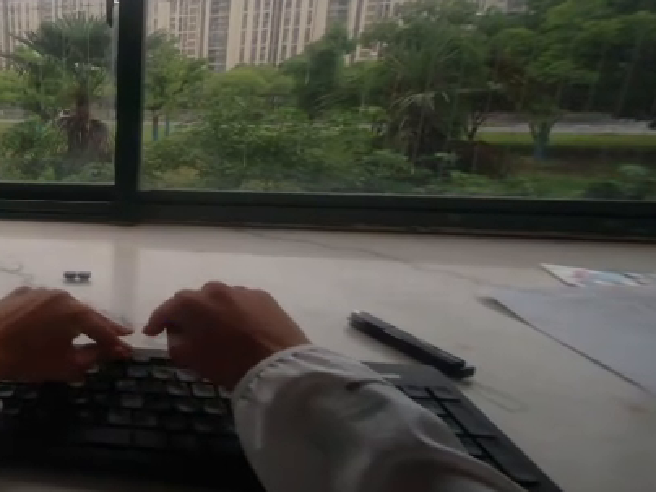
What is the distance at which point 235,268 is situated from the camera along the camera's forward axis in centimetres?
70.7

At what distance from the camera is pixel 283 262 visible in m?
0.755

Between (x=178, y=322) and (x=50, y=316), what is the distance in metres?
0.093

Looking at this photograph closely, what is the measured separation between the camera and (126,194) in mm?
832

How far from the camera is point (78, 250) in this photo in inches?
27.83

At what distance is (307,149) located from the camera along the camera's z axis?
5.666 metres

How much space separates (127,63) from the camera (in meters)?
0.743

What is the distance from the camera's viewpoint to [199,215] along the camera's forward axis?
0.918m

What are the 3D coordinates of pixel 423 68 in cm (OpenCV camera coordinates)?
(132.5, -329.8, 836.4)

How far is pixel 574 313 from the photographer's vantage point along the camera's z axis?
2.483ft

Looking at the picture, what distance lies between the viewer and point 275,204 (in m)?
0.959

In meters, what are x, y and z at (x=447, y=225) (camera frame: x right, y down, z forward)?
(0.182, -0.052, 1.078)

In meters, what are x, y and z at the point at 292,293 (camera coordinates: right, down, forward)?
(-0.037, 0.073, 0.664)
